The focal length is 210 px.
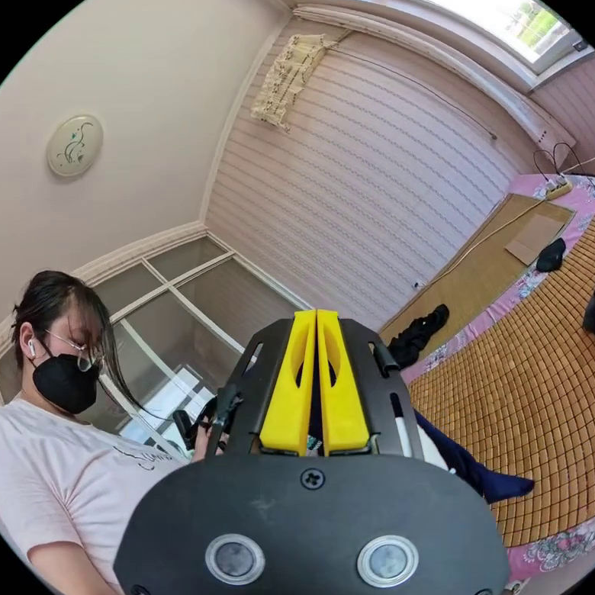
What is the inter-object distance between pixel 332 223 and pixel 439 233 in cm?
97.3

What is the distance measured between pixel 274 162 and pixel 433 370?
2.109 m

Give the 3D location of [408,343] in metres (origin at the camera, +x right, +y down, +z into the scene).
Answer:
(0.792, 0.322, 1.376)

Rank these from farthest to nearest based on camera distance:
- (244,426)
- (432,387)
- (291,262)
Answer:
(291,262), (432,387), (244,426)

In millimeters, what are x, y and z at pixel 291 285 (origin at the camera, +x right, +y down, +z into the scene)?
(-77, -143, 2563)

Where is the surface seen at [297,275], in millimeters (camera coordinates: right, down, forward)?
(-4, -251, 2457)

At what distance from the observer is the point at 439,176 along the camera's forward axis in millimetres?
1305

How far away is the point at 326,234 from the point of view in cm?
203.9

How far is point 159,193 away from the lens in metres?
1.617

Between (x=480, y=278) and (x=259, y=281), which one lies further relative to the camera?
(x=259, y=281)

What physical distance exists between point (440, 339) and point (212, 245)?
8.783ft

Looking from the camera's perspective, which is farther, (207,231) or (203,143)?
(207,231)

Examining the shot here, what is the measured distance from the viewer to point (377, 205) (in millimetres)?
1675

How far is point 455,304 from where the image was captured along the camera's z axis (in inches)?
46.29

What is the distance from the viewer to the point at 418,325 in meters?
1.410

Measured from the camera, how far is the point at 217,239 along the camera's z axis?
2597 millimetres

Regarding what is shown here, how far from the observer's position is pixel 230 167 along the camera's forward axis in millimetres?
1986

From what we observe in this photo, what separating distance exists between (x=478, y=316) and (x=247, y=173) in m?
2.285

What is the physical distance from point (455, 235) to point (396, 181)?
2.232 feet

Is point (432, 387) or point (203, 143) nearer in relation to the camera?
point (432, 387)

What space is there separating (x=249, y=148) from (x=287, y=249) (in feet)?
3.708

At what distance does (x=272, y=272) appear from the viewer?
8.421ft

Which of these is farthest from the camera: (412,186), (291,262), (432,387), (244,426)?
(291,262)
